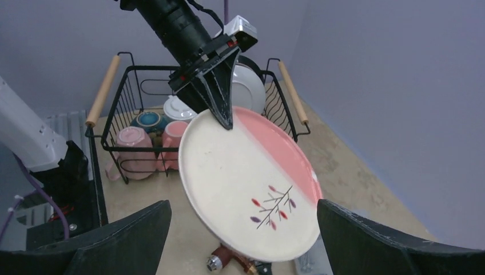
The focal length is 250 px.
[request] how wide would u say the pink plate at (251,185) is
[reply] about 20.0 centimetres
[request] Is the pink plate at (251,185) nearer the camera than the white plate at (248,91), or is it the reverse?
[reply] the pink plate
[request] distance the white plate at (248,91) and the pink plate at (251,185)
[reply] about 45.5 centimetres
